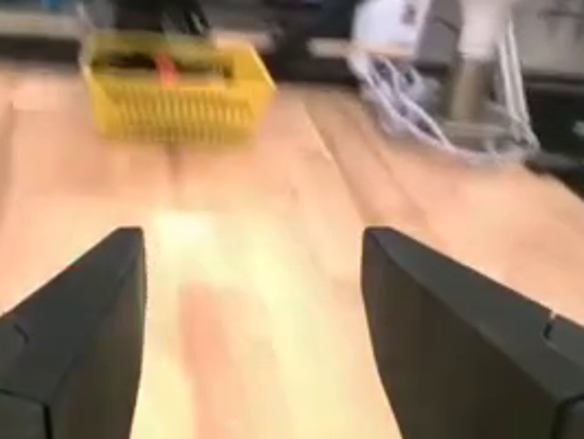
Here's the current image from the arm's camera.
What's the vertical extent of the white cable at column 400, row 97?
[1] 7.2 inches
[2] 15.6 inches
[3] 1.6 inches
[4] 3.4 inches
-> 3
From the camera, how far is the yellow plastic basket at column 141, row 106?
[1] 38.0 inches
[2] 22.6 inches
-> 2
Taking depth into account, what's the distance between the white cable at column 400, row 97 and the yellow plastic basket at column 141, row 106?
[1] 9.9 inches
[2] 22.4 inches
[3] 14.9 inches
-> 1
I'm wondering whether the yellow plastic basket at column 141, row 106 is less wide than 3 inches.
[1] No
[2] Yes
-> 1
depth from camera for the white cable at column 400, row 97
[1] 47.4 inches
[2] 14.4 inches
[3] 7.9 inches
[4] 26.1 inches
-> 4
